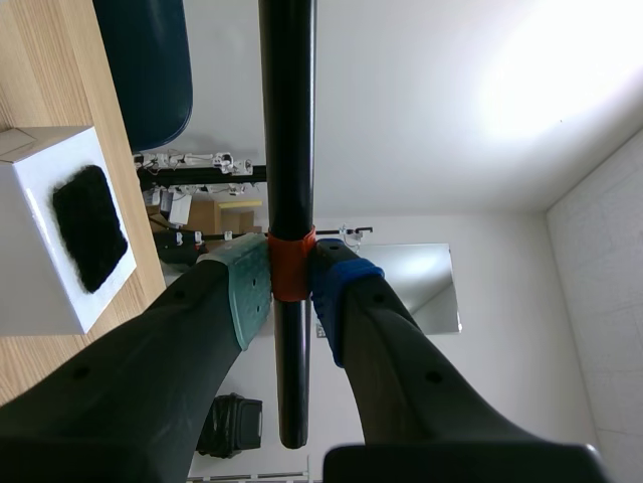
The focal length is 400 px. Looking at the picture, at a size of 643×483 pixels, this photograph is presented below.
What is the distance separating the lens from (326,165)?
6.992ft

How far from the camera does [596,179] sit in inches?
85.79

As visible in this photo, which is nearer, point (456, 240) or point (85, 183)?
point (85, 183)

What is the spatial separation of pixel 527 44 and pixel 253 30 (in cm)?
98.9

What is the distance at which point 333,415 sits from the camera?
229.6 centimetres

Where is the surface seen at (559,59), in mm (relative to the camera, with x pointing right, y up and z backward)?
(881, 682, -1476)

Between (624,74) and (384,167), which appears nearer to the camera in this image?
(624,74)

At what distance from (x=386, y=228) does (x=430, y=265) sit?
384 mm

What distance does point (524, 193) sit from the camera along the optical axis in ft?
8.104

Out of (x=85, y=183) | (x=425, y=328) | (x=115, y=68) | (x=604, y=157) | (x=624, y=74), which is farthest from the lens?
(x=425, y=328)

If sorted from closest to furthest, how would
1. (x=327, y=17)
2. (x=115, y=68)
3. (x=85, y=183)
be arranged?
(x=85, y=183) → (x=115, y=68) → (x=327, y=17)

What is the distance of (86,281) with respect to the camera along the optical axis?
33.6 cm

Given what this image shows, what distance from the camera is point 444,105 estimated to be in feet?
5.590

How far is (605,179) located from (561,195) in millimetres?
388

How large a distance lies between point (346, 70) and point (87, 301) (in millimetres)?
1404

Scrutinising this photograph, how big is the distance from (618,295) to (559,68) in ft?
4.153

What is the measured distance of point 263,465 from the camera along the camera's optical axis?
2195 mm

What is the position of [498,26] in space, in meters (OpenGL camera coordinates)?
(0.593, 0.736, -1.346)

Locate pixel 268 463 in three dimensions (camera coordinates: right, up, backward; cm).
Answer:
(-33.2, -126.3, -219.9)

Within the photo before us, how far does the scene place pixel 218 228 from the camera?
7.964 feet

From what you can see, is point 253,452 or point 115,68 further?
point 253,452

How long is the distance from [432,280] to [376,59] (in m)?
1.557

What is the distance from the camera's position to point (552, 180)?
91.59 inches
